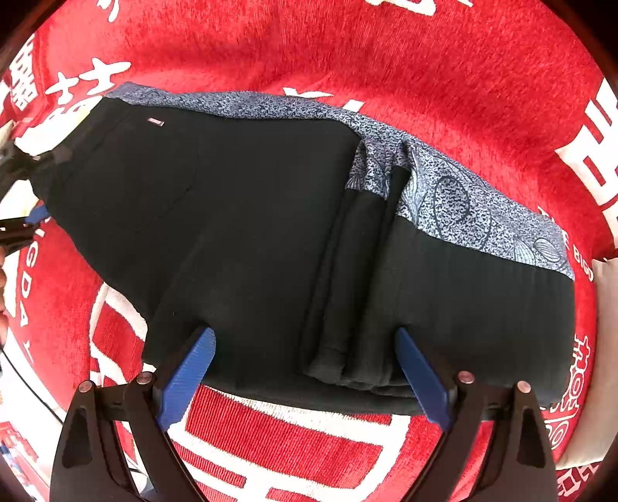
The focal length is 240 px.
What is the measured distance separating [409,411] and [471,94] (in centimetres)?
28.6

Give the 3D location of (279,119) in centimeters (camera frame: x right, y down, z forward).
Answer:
(-1.8, -10.9, 15.8)

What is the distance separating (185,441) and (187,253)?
0.133 m

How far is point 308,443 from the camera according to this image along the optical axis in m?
0.118

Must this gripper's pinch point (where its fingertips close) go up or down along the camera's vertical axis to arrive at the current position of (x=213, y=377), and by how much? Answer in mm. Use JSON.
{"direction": "down", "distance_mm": 24}

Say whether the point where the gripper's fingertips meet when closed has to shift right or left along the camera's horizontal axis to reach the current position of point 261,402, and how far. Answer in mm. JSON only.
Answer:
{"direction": "left", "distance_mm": 26}

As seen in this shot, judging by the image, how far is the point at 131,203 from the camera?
148 millimetres

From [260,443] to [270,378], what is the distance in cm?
5.8

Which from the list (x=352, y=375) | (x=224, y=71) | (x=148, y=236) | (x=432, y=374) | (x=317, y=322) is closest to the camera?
(x=432, y=374)

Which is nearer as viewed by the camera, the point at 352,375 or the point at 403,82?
the point at 352,375

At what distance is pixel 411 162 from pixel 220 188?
12.1 centimetres

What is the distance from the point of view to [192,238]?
138mm

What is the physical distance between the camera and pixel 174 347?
113 mm

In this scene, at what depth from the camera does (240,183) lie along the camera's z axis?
5.77 inches

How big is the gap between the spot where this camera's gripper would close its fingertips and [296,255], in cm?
4.1

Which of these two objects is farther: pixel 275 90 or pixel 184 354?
pixel 275 90

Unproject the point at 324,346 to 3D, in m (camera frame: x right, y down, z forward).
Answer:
(0.009, 0.038, 0.105)

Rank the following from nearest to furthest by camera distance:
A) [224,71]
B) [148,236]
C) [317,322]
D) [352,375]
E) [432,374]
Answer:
[432,374], [352,375], [317,322], [148,236], [224,71]

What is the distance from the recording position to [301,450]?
4.57 inches

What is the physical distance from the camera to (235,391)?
11.2cm

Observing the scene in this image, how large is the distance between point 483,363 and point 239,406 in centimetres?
14.8

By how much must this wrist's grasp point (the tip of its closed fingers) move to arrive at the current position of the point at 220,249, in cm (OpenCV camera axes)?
(-4.9, -4.5, 0.4)

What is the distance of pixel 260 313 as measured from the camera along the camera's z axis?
0.122 meters

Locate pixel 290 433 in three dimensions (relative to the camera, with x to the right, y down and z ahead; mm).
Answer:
(-8, 104, 119)

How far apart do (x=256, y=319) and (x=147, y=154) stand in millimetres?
172

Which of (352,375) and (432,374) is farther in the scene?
(352,375)

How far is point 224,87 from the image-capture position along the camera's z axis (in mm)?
226
